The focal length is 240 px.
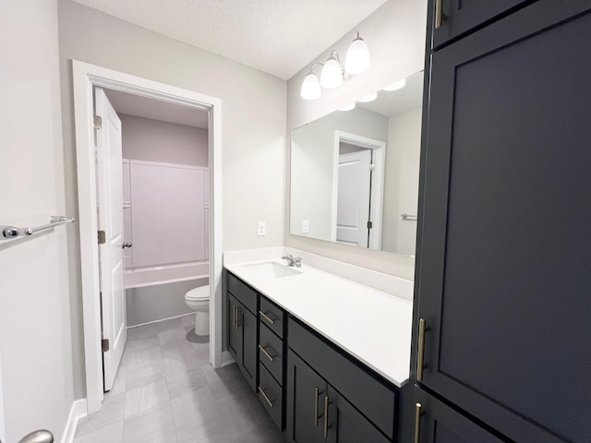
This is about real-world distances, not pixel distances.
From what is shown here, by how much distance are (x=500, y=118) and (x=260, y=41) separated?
1695mm

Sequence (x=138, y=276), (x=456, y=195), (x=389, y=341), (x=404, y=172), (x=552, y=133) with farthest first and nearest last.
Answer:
(x=138, y=276) → (x=404, y=172) → (x=389, y=341) → (x=456, y=195) → (x=552, y=133)

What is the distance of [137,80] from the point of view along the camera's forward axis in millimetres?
1591

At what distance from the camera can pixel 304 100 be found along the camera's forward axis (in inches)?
79.4

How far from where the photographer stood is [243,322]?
5.57 ft

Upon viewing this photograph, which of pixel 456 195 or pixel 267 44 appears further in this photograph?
pixel 267 44

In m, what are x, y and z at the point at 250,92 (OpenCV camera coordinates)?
(-0.37, -1.07, 2.04)

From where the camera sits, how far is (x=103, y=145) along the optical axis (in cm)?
166

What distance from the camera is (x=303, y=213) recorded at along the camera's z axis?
2094 millimetres

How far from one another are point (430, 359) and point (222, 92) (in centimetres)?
209

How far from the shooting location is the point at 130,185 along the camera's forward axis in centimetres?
309

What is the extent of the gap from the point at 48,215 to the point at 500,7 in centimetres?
182

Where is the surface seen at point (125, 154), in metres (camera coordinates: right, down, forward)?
(-2.10, -0.83, 3.02)

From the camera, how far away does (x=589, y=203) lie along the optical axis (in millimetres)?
433

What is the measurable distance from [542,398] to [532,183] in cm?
43

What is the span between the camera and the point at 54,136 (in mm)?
1312

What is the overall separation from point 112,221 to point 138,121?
186 centimetres

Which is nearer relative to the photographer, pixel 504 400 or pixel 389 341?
pixel 504 400

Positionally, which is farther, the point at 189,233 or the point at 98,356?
the point at 189,233

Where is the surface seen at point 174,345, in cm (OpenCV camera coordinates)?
(-116, 118, 233)

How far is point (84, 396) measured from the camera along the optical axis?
5.14 feet

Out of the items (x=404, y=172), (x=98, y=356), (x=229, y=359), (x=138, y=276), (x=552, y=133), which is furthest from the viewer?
(x=138, y=276)

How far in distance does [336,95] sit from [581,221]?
156 centimetres
